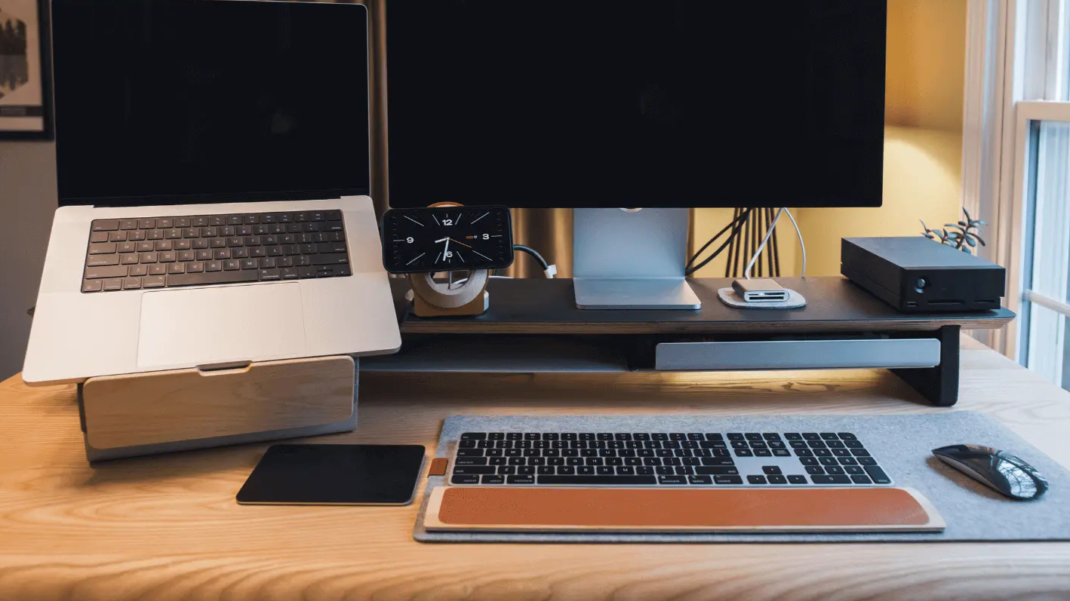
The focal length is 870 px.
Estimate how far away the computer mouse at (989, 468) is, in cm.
80.7
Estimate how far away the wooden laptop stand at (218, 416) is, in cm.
88.1
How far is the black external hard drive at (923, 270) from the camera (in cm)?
104.8
